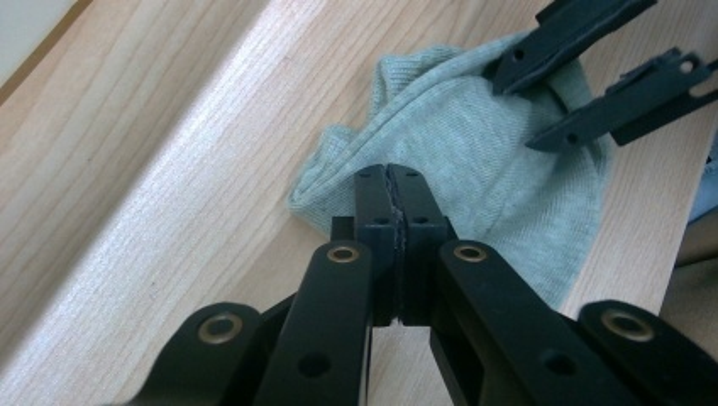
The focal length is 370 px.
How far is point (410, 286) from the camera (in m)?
0.069
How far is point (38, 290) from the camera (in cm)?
9.8
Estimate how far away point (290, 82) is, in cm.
12.2
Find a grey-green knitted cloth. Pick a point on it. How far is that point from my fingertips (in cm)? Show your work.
Where the fingertips would meet: pixel (390, 227), depth ≈ 11.4 cm
Grey-green knitted cloth: pixel (519, 195), depth ≈ 10.7 cm
Forward = object depth - fingertip depth = 10.7 - 11.4 = -0.7 cm
Right of the fingertips ≈ 3.7 cm
Down from the fingertips ≈ -1.0 cm
Total distance = sqrt(forward^2 + right^2 + down^2) = sqrt((-0.7)^2 + 3.7^2 + (-1.0)^2) = 3.9 cm
